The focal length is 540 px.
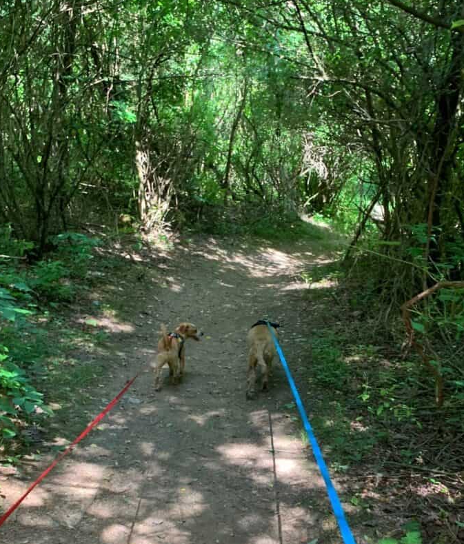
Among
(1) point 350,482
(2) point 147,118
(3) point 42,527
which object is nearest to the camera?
(3) point 42,527

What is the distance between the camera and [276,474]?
4.18 meters

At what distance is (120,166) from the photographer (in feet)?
41.2

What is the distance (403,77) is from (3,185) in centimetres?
585

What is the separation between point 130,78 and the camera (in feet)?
37.6

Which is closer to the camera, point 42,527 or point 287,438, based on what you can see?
point 42,527

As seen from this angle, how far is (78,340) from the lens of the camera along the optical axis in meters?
6.73

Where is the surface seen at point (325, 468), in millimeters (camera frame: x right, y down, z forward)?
(692, 1461, 3925)

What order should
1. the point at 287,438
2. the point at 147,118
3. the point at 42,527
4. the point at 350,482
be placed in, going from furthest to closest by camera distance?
the point at 147,118, the point at 287,438, the point at 350,482, the point at 42,527

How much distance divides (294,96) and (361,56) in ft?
14.3

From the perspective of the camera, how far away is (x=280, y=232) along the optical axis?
54.1 ft

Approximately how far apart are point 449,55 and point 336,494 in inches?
209

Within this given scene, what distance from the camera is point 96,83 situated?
31.9ft

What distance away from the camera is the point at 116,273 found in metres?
9.83

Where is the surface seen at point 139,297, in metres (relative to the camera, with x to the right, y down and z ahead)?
(-1.58, 0.44, 9.21)

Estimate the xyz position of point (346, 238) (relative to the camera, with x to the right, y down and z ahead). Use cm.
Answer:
(312, -91, 1472)

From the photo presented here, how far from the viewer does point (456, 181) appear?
6674mm

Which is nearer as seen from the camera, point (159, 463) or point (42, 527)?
point (42, 527)

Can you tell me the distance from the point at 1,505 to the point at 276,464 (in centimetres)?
206

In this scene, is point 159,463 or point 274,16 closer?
point 159,463

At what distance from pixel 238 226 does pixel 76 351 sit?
10192 mm

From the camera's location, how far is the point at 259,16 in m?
7.89

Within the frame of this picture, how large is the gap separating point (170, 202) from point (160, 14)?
4.65 metres
